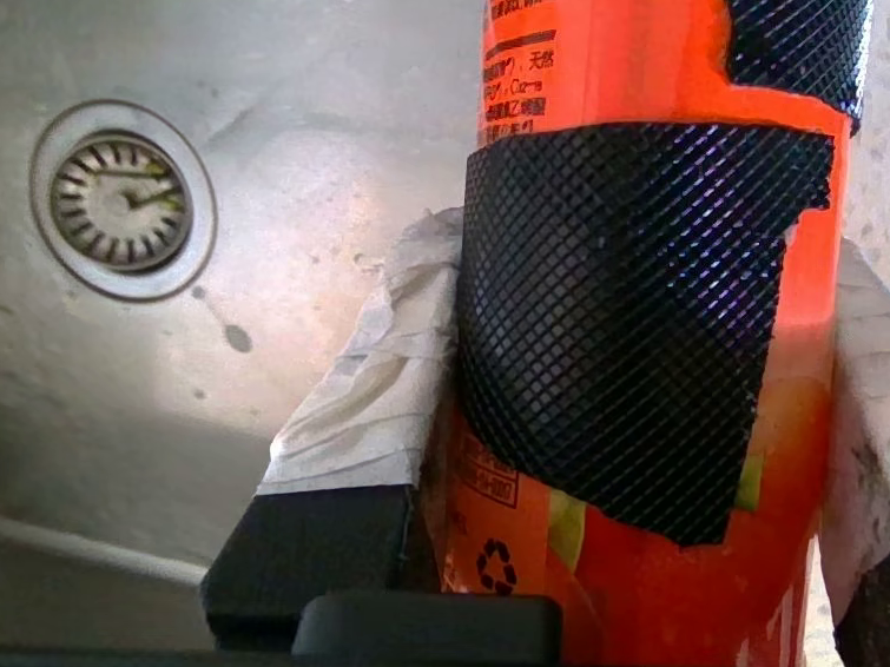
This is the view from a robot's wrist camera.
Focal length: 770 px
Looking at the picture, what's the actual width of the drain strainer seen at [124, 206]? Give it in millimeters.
105 mm.

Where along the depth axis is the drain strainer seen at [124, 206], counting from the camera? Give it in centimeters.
43.3 cm.

